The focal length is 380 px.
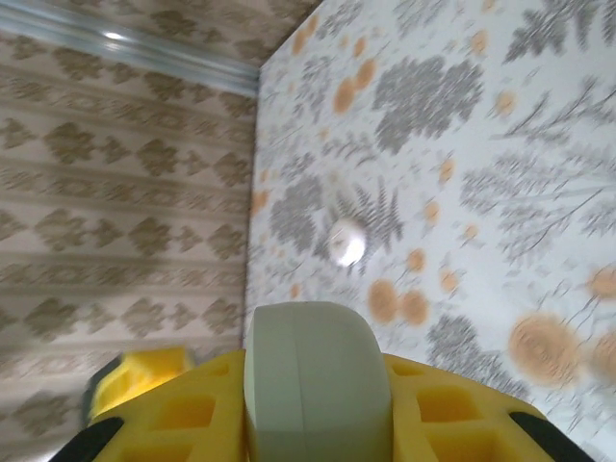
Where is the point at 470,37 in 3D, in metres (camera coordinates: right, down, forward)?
(0.123, -0.150, 0.288)

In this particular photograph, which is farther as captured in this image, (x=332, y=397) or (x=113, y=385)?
(x=113, y=385)

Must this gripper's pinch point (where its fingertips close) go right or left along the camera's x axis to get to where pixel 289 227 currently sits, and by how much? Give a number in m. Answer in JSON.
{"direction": "left", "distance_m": 0.032}

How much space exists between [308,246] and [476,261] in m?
0.247

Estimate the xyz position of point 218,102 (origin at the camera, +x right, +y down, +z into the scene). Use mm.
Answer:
(-181, -250, 732)

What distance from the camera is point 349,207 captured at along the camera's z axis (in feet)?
1.344

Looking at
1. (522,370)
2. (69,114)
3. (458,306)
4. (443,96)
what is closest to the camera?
(522,370)

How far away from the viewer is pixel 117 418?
0.204ft

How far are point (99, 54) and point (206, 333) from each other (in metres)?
0.523

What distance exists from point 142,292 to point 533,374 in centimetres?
60.5

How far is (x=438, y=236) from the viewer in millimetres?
300

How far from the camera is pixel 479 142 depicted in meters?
0.273

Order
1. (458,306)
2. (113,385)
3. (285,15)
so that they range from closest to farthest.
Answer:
(113,385) < (458,306) < (285,15)

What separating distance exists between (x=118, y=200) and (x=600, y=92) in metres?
0.654

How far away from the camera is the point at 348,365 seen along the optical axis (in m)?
0.064

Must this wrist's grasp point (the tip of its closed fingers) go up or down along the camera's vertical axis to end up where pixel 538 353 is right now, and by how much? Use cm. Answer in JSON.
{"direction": "down", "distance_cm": 3.9}

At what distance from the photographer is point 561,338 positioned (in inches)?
8.45

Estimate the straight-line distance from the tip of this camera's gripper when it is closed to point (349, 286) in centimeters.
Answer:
30.9

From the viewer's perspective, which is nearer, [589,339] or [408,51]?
[589,339]

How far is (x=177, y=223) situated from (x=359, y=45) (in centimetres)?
44.6

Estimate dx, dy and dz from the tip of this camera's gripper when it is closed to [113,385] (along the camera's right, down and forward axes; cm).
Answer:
(-10.4, 4.5, 9.9)

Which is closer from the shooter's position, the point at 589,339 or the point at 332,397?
the point at 332,397

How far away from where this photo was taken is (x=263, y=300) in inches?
23.42

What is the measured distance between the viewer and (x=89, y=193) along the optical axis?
61.9 centimetres

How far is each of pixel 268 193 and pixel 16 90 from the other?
1.372 ft

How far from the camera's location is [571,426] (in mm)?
207

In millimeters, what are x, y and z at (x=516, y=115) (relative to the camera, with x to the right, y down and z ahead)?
(138, -78, 250)
